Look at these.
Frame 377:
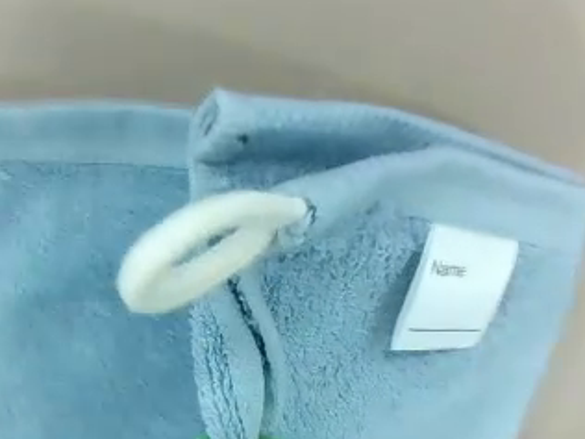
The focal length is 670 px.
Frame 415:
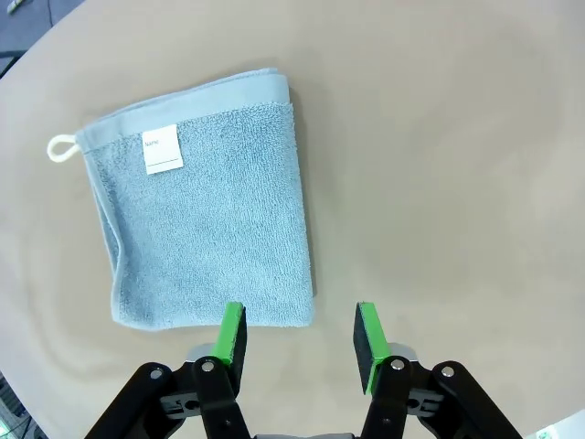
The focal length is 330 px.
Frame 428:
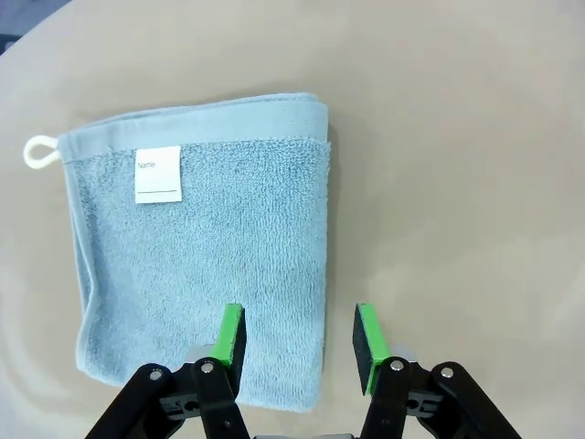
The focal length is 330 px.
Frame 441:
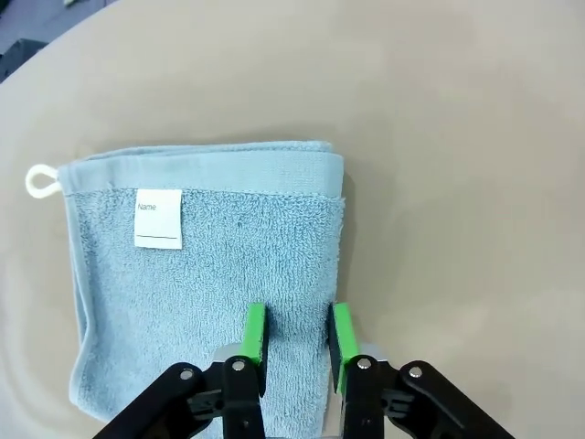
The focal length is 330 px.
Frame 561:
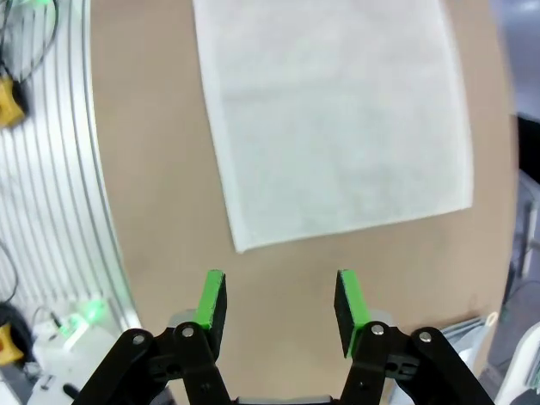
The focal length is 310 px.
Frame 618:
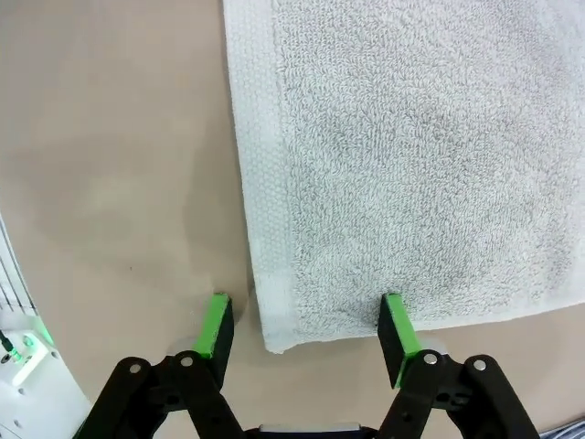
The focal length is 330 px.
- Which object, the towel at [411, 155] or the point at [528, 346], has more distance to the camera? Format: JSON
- {"value": "point at [528, 346]"}
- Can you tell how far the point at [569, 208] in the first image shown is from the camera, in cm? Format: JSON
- {"value_cm": 20.9}
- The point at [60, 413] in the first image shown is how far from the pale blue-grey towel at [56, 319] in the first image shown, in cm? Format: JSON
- {"value_cm": 2.9}
